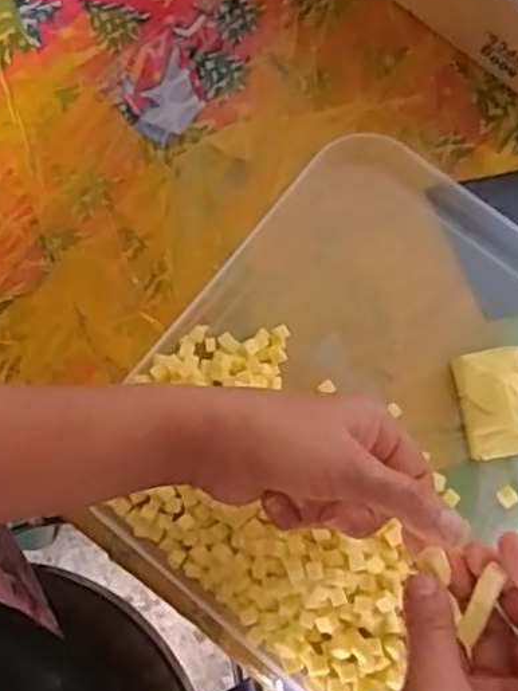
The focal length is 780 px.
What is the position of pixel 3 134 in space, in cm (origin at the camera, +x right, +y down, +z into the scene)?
(-18.1, -14.9, 53.2)

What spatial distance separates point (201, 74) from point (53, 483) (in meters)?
0.329

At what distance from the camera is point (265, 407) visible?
36.2cm

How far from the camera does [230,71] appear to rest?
553 mm

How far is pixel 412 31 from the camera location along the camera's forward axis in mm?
565

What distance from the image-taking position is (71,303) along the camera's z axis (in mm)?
511

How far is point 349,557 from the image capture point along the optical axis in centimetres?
45.5

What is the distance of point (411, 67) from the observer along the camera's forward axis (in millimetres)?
559

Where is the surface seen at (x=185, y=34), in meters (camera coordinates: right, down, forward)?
(-0.054, -0.228, 0.556)

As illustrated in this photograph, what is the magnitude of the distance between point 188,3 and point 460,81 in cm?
20.5

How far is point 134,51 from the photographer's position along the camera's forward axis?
548 mm

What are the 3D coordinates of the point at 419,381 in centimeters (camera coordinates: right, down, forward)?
(10.2, 2.2, 51.9)

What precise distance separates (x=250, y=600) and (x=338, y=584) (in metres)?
0.055

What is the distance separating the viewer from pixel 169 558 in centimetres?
47.5

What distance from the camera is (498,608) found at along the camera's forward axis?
0.377 meters
